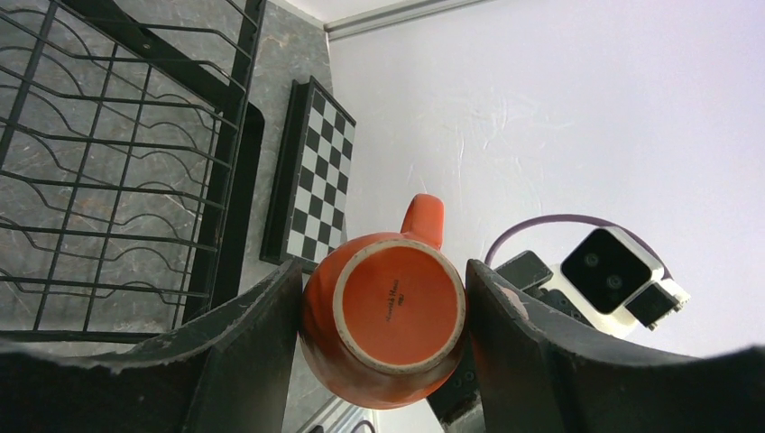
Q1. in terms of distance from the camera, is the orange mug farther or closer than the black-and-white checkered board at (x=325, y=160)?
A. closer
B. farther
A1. A. closer

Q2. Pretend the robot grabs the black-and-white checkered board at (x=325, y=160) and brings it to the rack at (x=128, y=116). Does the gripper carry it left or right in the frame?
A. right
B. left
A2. B. left

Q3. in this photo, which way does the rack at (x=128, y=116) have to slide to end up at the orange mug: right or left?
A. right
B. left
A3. A. right

